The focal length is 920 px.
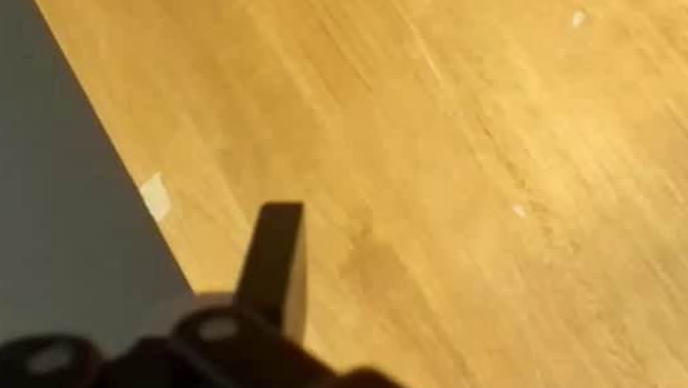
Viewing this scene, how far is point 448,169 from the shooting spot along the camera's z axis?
0.365 meters

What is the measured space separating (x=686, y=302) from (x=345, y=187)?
0.161 metres

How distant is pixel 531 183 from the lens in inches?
13.30

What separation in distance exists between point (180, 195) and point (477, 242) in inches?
8.02

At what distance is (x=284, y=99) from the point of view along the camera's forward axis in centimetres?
42.9

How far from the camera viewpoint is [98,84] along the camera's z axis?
551mm

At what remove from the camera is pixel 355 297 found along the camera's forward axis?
418 mm

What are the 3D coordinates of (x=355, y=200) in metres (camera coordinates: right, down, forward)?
(0.006, 0.003, 0.406)

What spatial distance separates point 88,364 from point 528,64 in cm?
25.0

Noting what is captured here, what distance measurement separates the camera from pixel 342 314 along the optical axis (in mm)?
428

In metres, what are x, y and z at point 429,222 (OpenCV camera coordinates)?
(0.036, 0.011, 0.378)

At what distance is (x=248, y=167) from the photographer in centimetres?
45.9

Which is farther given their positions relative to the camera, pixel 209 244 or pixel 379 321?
pixel 209 244

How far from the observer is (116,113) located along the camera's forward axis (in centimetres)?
54.2

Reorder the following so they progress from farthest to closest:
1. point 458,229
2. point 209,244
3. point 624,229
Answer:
point 209,244, point 458,229, point 624,229

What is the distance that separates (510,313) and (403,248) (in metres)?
0.058

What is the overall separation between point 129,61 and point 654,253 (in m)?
0.325

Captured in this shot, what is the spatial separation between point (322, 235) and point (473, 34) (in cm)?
12.9

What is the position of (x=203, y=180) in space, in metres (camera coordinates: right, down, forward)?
(-0.074, -0.007, 0.490)

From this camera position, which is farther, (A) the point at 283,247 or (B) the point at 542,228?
(B) the point at 542,228

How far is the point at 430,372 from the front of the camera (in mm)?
393

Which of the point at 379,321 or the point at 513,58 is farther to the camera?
the point at 379,321

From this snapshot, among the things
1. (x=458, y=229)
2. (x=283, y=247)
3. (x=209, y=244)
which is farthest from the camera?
(x=209, y=244)
